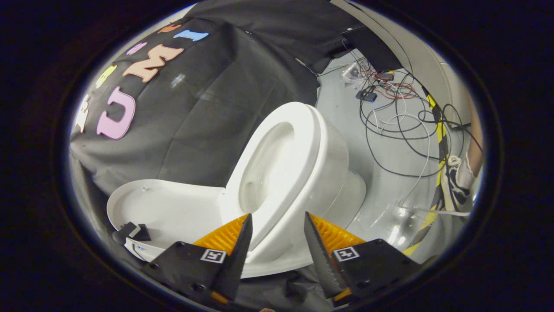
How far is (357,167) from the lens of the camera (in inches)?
17.62

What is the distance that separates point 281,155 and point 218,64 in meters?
0.728

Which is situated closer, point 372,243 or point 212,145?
point 372,243

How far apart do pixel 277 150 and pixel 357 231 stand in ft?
1.242

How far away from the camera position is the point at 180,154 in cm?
55.2

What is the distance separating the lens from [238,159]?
2.343 ft

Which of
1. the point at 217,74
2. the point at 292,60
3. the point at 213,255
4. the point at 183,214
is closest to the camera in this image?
the point at 213,255

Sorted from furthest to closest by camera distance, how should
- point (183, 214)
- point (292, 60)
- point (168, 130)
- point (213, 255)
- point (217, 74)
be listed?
point (292, 60), point (217, 74), point (168, 130), point (183, 214), point (213, 255)

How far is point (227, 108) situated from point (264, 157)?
1.455 ft

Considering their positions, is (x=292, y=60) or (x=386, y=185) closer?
(x=386, y=185)

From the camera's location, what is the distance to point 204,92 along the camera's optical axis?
0.567 meters

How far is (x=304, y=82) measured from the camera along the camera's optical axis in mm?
862

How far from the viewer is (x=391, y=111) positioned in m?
0.376

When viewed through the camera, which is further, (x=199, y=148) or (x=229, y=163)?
(x=229, y=163)

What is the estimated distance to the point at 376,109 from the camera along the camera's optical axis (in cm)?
43.7

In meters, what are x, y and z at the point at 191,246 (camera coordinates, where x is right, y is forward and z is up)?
(-0.060, 0.064, -0.066)

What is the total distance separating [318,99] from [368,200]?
757 millimetres

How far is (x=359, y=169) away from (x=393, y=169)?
0.127 m

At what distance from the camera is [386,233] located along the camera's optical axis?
0.838 feet

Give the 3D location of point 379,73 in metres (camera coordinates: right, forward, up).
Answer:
(0.490, 0.429, 0.505)

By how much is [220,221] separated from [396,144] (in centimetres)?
61.3

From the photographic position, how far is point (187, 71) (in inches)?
18.59

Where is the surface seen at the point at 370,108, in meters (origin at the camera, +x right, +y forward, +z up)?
(0.372, 0.466, 0.251)
